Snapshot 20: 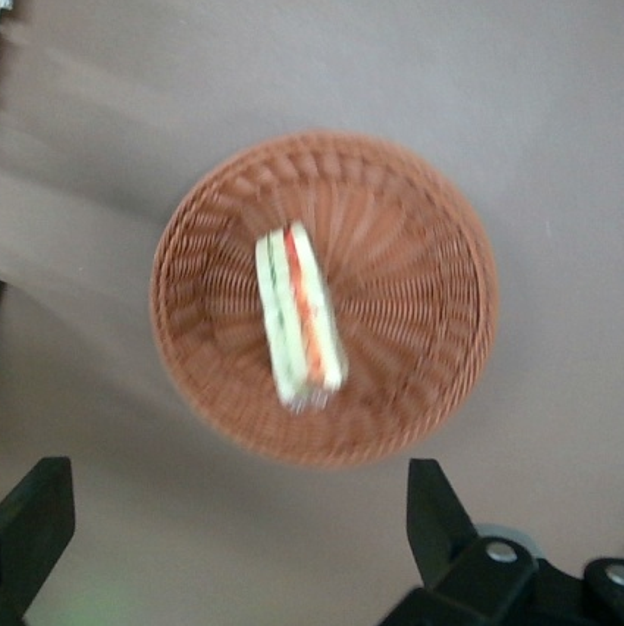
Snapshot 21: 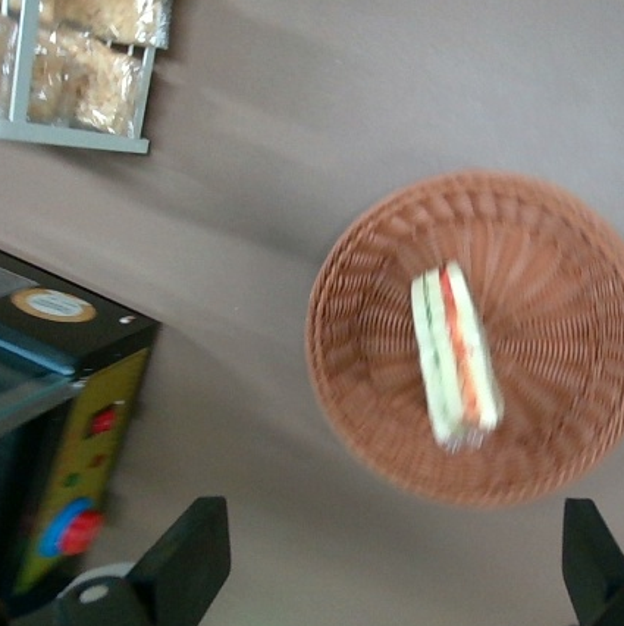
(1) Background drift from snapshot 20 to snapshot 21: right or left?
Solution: Right.
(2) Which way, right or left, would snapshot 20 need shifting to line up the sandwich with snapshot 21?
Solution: Right.
